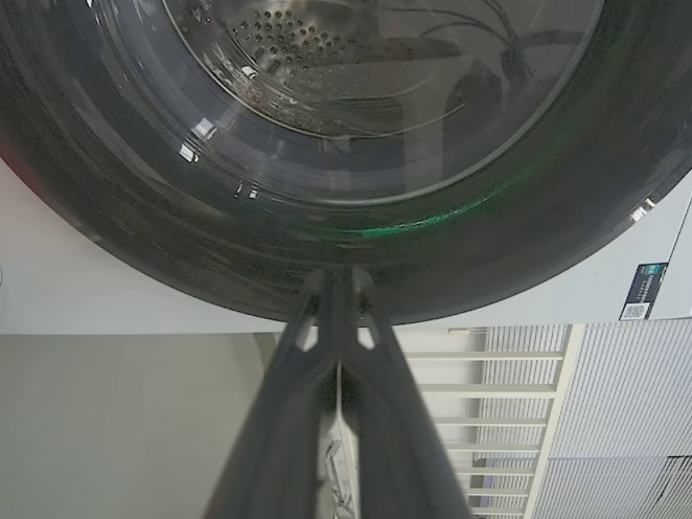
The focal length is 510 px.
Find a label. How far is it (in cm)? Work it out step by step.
Location: (650, 273)
Edge pixels: (633, 319), (653, 262)
Size in pixels = sqrt((653 - 633)^2 + (319 - 262)^2) = 60 px
Physical size: about 5.7 cm
Distance from the camera = focal length * physical size / size in pixels = 510 * 5.7 / 60 = 48.5 cm
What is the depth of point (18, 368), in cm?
68.9
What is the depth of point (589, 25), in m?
0.330
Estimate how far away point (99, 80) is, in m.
0.336
